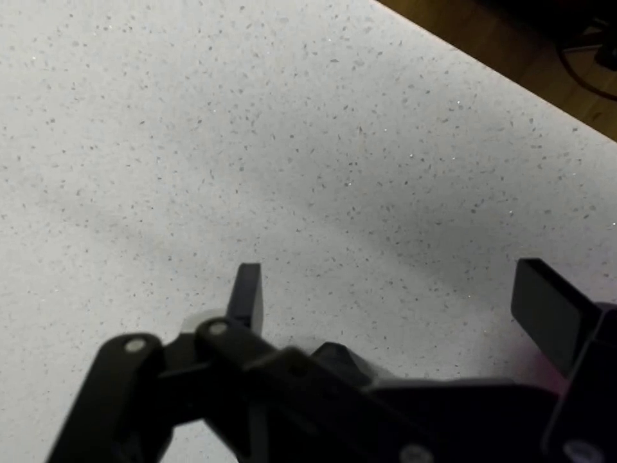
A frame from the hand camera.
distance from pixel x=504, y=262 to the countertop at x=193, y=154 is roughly 22.2 centimetres
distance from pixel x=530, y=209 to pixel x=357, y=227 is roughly 11.1 centimetres
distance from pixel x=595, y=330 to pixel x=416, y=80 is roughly 20.3 centimetres
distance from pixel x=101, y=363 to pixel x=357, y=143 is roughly 23.2 centimetres
